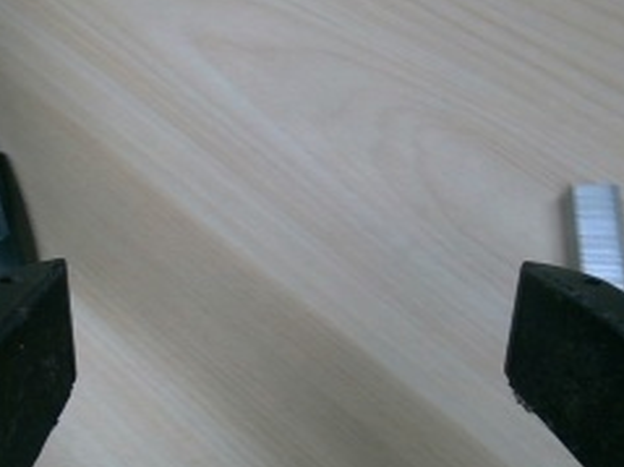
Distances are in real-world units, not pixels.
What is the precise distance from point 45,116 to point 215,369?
113mm

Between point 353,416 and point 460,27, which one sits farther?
point 460,27

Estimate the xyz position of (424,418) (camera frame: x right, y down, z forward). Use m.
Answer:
(0.032, 0.053, 0.166)

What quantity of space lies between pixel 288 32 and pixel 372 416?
136 millimetres

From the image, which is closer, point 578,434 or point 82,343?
point 578,434

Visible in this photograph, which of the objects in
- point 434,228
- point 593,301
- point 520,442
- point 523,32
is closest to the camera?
point 593,301

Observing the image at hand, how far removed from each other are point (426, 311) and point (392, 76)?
0.269 ft

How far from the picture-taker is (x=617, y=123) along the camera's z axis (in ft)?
0.638

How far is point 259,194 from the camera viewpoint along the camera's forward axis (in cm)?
18.9

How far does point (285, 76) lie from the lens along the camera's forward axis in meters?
0.203

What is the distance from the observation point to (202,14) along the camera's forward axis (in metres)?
0.213

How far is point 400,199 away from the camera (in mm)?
187

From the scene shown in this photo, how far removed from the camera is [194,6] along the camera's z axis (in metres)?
0.214

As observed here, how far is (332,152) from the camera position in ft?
0.634

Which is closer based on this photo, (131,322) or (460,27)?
(131,322)

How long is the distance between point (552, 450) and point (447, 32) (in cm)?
13.8

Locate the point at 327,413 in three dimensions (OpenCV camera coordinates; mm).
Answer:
(4, 53, 166)

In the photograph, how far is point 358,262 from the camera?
181 mm

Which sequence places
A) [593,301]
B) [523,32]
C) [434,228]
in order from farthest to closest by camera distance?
[523,32] → [434,228] → [593,301]

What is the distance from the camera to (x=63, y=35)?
212 mm

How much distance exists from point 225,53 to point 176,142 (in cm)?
3.9

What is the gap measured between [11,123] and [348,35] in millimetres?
127

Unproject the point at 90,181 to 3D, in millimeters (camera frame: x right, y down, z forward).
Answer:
(-78, -18, 192)
